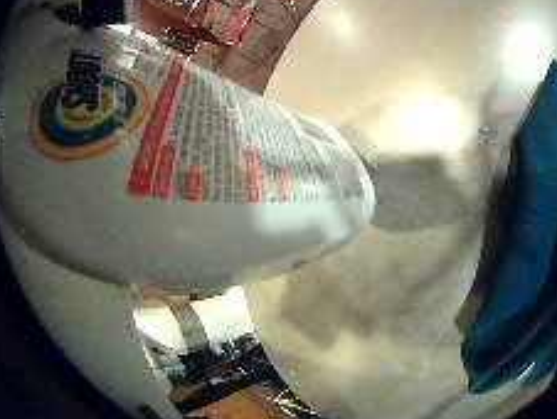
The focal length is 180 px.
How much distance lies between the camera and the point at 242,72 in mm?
1631

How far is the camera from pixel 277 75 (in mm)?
219

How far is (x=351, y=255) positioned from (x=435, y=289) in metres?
0.076

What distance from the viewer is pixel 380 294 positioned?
0.483 feet

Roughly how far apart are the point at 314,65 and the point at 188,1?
640.9 centimetres

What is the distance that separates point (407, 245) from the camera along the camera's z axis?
5.02 inches

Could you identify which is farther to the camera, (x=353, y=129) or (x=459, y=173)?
(x=353, y=129)

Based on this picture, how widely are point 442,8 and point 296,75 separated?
0.190m

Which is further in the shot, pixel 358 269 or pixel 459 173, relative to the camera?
pixel 358 269

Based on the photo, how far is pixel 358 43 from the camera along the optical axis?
0.128 metres

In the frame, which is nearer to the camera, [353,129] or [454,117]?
[454,117]

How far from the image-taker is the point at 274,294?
0.241 m

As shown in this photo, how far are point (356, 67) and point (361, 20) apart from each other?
2.72 inches

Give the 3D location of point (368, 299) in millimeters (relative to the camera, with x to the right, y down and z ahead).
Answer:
(72, 86, 156)

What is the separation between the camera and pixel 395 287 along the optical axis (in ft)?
0.452

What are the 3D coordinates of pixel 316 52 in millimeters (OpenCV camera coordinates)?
(39, -185, 168)

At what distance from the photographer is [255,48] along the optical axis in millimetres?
1496

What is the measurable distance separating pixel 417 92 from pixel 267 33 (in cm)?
209.3

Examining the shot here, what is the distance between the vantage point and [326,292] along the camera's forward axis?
18.6 centimetres

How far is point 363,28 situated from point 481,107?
152 mm

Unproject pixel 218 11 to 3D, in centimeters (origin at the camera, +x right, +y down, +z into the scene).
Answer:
(-153.2, -360.8, 227.6)
